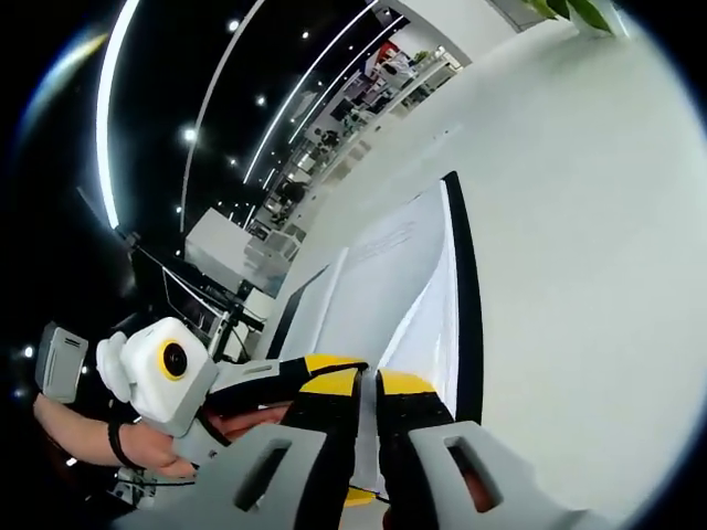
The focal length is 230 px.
The straight-line distance between the surface at [208, 358] and the surface at [426, 120] is 25.4 in.
The nearer to the camera, of the surface at [166, 223] and the surface at [179, 161], is the surface at [179, 161].
The distance from the camera to the surface at [536, 231] comes out to 4.8 in.
Straight-line distance, the surface at [212, 233] to the surface at [220, 385]: 194.4 in.
